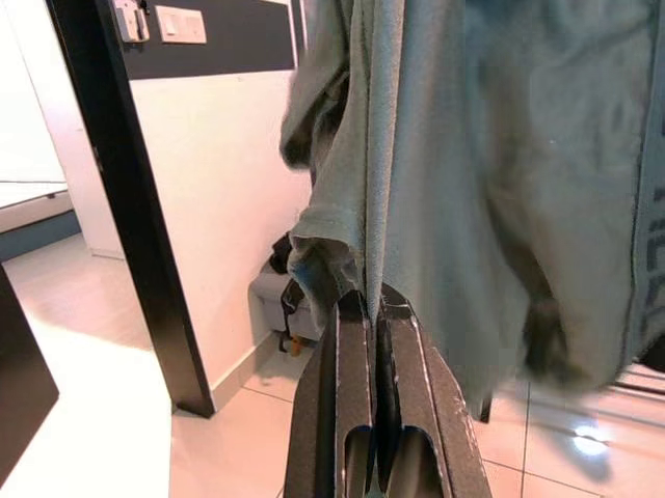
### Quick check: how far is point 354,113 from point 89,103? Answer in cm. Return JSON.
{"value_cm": 102.9}

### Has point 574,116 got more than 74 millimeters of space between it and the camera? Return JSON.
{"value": true}

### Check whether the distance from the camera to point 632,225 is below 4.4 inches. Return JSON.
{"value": false}

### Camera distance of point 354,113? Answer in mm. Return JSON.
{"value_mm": 101}

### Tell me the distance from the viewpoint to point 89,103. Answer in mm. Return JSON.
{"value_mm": 922}

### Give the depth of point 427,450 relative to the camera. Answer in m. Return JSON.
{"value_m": 0.066}

